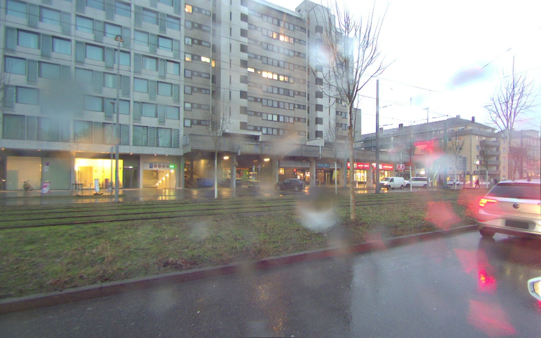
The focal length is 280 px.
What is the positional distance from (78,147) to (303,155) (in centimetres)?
3315

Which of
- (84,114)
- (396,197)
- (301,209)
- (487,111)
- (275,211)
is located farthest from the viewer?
(84,114)

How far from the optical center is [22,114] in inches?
1117

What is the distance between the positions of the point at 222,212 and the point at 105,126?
2969 cm

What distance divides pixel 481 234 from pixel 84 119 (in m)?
36.6

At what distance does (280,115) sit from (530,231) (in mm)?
54225

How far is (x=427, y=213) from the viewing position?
953 centimetres

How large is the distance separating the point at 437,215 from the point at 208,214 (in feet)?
24.5

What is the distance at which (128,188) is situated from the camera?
34918mm

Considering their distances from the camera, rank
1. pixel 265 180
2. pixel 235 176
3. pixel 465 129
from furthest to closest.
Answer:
pixel 465 129, pixel 265 180, pixel 235 176

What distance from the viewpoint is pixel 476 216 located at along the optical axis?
6.56 m

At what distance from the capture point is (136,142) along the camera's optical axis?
33776 mm

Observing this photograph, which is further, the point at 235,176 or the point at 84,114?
the point at 235,176

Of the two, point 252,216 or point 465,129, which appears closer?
point 252,216

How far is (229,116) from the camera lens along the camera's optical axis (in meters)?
49.6

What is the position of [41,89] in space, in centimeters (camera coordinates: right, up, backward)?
(-2414, 822, -2901)

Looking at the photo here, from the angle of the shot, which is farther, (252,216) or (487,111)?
(487,111)

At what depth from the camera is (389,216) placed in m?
8.62

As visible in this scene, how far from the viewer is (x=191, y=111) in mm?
48623

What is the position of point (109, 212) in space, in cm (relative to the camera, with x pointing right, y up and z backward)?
(-537, -131, -914)

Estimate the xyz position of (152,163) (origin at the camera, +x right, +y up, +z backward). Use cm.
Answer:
(-1580, 99, -3650)

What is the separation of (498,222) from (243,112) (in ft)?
155

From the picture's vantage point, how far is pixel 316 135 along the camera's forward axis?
59536mm
